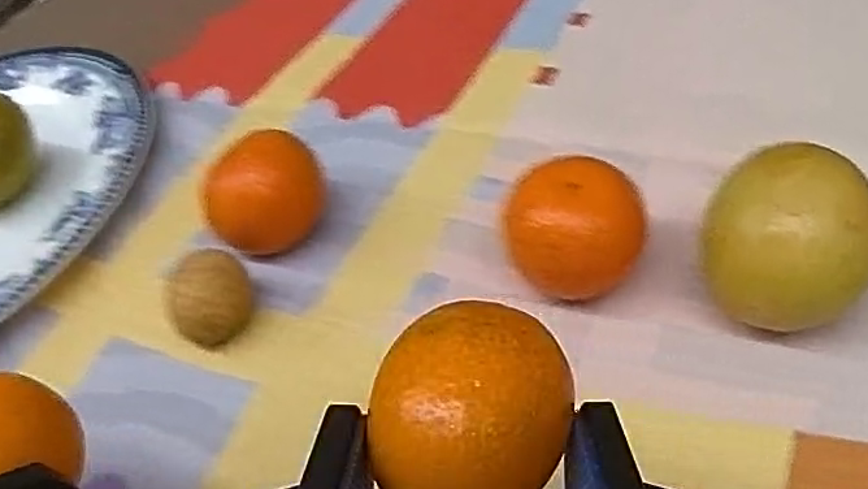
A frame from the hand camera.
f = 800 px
> What's the distance to the blue-rimmed plate from the camera position? No need to be exact.
33 centimeters
> What's the distance to the small brown fruit near (207, 288) from the camera position? No need to be exact.
22 centimeters
> What's the distance to the yellow-green fruit near (791, 228) from the camera position? No need to be exact.
18 centimeters
> Determine the physical width of the small brown fruit near (207, 288). No need to be exact.
3 centimeters
